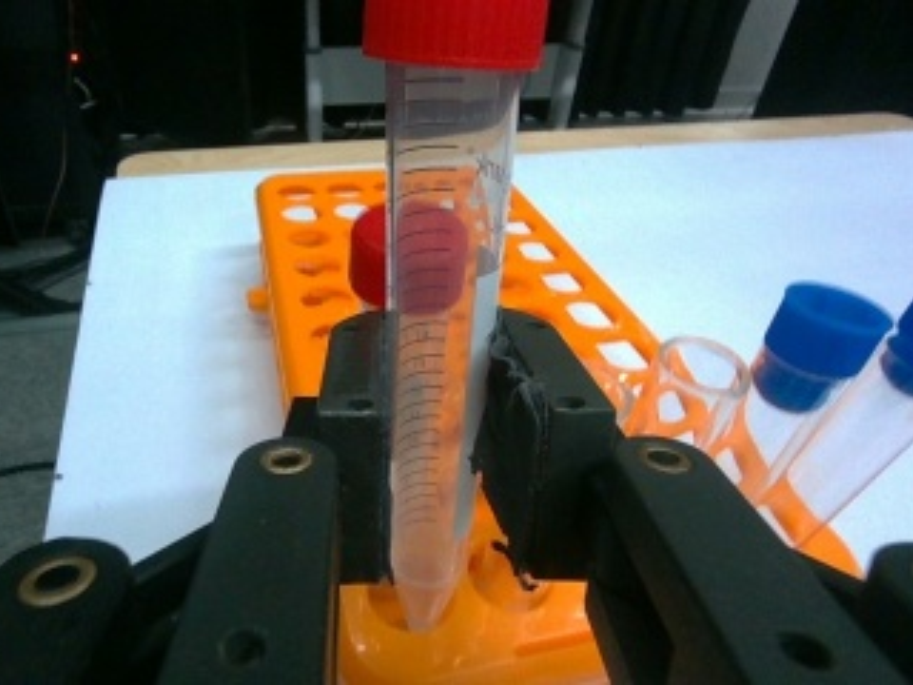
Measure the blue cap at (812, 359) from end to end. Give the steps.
Real span ≈ 2.3 cm
Endpoints: (787, 410), (846, 292)
Span in pixels = √((846 − 787)² + (410 − 292)²) = 132 px
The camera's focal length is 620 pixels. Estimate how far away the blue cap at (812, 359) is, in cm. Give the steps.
Depth = focal length × real span / span in pixels = 620 × 2.3 / 132 = 10.8 cm
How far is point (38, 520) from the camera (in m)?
0.923
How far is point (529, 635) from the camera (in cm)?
12.5
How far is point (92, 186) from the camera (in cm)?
142.4
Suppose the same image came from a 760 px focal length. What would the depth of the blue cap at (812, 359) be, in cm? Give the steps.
Depth = focal length × real span / span in pixels = 760 × 2.3 / 132 = 13.2 cm
